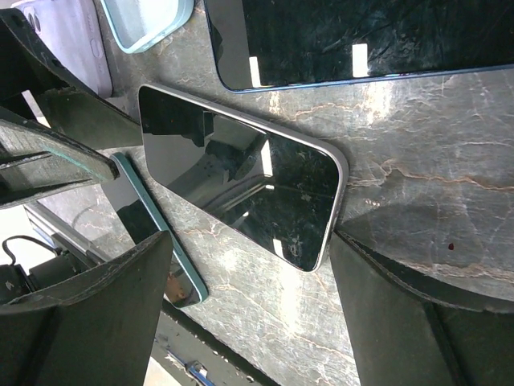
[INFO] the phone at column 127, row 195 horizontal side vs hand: left
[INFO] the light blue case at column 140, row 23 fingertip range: 0.146 meters
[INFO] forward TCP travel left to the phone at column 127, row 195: 0.096 meters
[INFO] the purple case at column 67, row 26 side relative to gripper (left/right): left
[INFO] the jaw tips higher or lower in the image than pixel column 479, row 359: higher
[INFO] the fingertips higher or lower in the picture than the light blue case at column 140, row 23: lower
